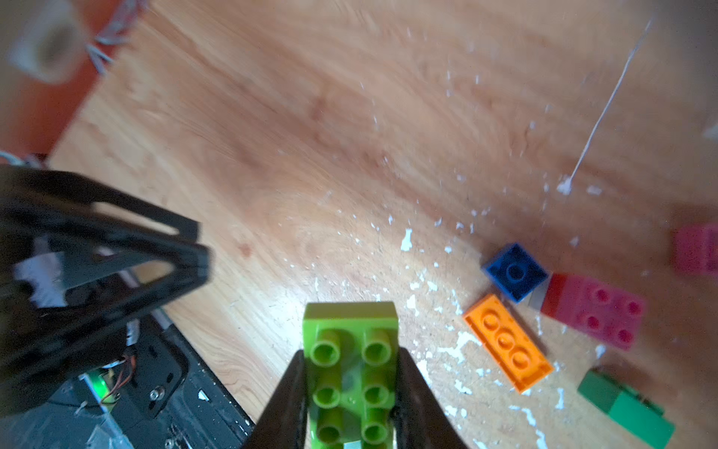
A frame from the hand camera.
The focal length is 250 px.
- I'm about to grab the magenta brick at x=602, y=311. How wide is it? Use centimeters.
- 3.0 centimeters wide.
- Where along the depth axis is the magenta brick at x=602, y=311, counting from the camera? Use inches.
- That's 6.1 inches.
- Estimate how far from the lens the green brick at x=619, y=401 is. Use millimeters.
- The camera is 167 millimeters from the green brick at x=619, y=401.
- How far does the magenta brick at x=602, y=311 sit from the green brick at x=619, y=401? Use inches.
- My estimate is 2.6 inches.
